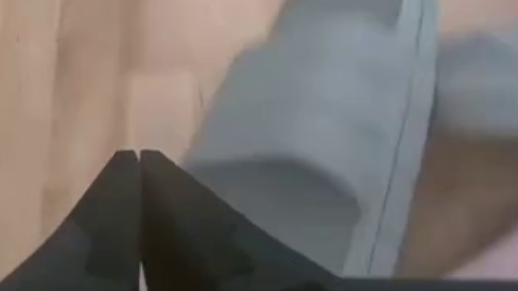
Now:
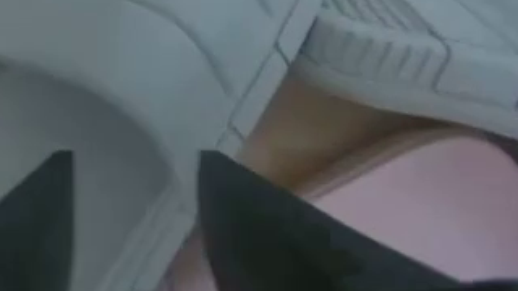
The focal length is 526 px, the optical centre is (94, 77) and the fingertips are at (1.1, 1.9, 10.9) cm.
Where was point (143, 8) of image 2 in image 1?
[310, 102]
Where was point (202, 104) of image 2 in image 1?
[367, 149]
